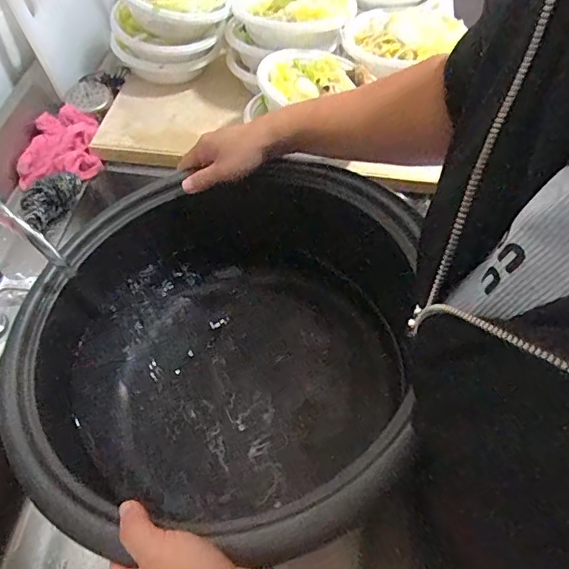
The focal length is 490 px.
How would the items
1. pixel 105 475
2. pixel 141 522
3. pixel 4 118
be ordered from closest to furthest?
pixel 141 522
pixel 105 475
pixel 4 118

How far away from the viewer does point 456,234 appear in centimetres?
22.4

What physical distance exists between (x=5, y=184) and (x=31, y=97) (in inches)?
5.01

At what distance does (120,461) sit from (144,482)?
1.26 inches

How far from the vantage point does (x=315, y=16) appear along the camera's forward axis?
2.041 feet

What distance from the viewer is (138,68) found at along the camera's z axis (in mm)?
649

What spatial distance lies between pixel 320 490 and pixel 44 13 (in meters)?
0.710

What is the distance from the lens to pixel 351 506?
0.293 meters

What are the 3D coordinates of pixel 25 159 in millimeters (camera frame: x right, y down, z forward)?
(-333, -160, 599)

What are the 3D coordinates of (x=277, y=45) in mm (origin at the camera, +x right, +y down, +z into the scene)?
(-11, -291, 606)

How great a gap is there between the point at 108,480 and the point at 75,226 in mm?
309

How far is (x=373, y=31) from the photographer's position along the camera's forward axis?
67.5 cm

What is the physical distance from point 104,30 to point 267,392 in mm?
718

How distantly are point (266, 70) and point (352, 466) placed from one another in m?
0.450

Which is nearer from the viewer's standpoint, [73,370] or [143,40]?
[73,370]

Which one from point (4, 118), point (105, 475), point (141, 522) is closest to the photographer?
point (141, 522)

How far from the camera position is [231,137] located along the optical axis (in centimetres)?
46.1

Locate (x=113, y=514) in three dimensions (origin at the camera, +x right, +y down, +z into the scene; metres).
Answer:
(-0.114, 0.153, 0.308)

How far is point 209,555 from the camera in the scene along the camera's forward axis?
262 mm

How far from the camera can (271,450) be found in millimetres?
491

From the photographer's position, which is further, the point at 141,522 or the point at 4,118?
the point at 4,118

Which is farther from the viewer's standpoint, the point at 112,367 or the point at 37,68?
the point at 37,68

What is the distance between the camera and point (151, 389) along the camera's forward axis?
19.49 inches
